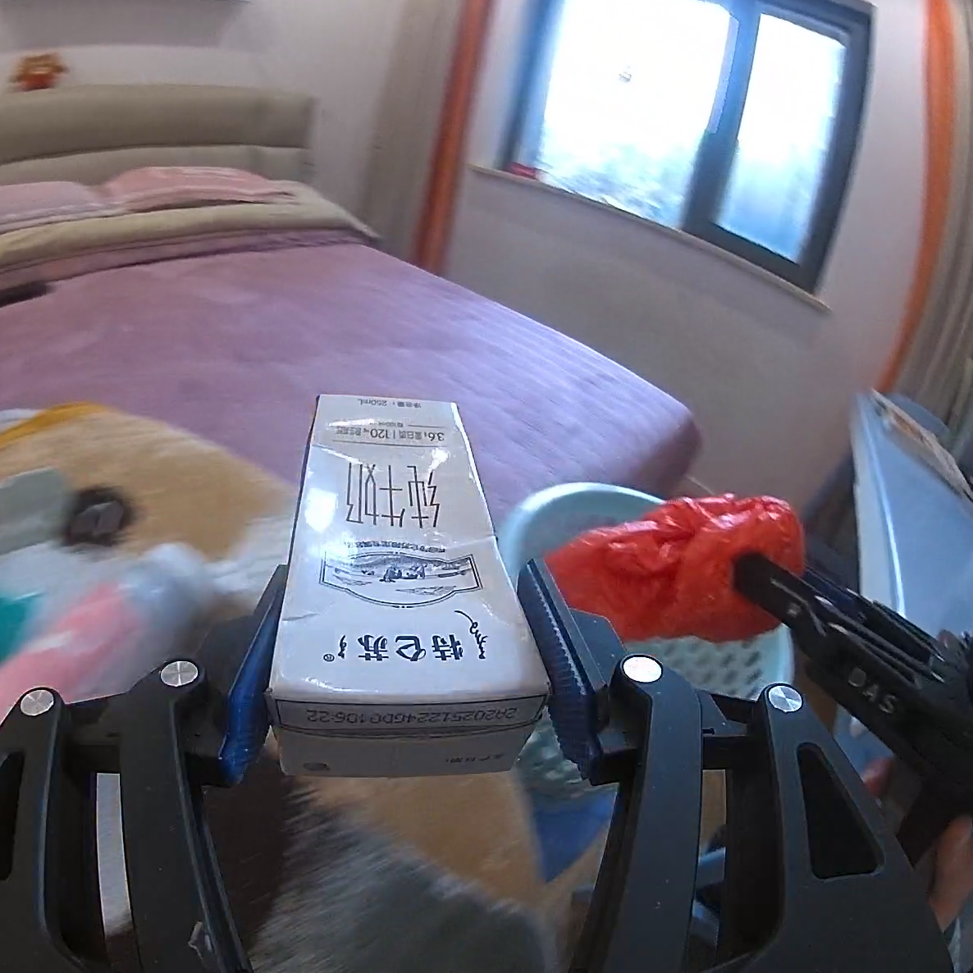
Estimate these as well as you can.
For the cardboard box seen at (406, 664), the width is 4.7 centimeters.
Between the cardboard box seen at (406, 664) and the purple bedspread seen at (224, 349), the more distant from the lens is the purple bedspread.
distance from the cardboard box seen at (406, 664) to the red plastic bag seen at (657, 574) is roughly 14.5 centimeters
